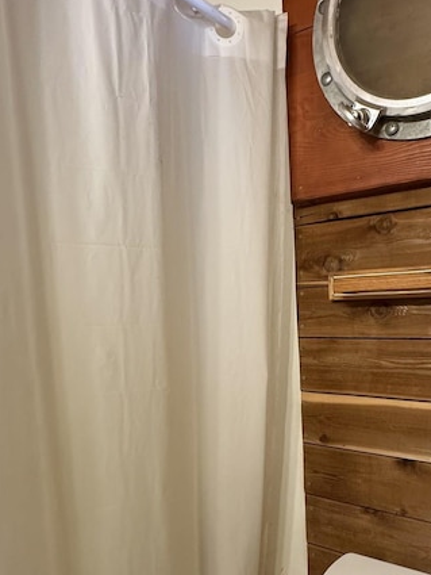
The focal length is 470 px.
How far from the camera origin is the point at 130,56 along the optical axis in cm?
87

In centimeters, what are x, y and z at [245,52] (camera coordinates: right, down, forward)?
(7, -48, 107)

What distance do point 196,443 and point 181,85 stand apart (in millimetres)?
730

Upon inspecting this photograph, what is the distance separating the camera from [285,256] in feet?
3.70

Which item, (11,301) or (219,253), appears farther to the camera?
(219,253)

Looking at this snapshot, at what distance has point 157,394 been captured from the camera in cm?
85

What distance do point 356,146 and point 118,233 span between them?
1.73ft

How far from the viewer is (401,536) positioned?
93 centimetres

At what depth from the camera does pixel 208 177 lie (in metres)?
1.07

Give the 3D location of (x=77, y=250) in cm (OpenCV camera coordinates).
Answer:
(-22, -5, 81)

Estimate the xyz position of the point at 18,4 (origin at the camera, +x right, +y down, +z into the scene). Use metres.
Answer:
(-0.28, -0.40, 0.79)

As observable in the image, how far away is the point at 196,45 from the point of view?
1.06 m

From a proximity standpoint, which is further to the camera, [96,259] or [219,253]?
[219,253]

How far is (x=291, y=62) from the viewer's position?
1134 mm

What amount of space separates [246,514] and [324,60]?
3.26 feet

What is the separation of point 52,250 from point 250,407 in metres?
0.52

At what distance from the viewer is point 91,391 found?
80cm

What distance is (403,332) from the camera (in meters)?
0.95

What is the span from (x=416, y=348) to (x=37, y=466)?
728mm

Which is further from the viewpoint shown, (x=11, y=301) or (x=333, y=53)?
(x=333, y=53)

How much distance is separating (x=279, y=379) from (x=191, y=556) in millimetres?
448
